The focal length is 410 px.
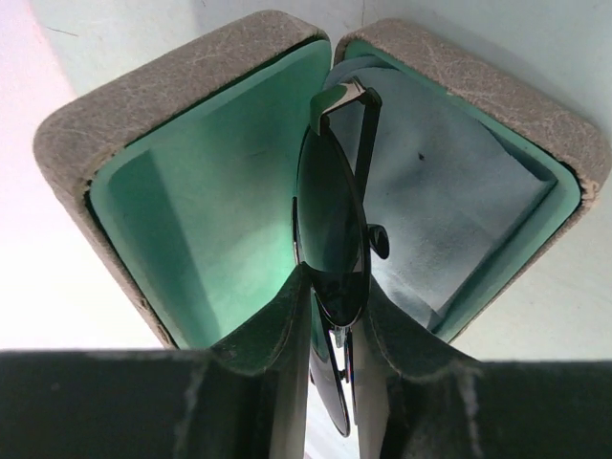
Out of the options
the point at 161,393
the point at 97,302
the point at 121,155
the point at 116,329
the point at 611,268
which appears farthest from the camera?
the point at 116,329

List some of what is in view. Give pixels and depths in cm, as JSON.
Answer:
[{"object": "open case", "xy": [167, 105], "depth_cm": 7.7}, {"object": "sunglasses", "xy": [330, 225], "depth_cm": 11.7}, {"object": "blue cloth", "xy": [449, 182], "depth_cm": 11.7}]

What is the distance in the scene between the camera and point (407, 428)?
5.0 centimetres

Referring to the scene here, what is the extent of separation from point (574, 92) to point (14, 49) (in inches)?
15.19

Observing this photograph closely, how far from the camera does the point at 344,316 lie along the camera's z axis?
0.118 m

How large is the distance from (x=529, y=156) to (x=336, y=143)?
0.048m

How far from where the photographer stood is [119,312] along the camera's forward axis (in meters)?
0.619

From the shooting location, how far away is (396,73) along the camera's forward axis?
101 millimetres

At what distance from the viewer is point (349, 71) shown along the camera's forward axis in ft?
0.334

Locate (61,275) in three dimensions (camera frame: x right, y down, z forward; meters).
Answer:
(-0.284, 0.054, 0.500)

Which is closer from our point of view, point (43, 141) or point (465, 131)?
point (43, 141)

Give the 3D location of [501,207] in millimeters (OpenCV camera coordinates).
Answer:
(52, -6, 107)

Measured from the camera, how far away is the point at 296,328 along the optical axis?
0.090 m

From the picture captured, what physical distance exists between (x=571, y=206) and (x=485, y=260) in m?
0.044

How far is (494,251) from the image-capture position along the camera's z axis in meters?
0.115

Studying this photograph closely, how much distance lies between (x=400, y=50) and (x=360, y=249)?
0.051m

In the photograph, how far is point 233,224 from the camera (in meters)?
0.122

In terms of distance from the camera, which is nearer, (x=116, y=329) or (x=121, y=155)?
(x=121, y=155)
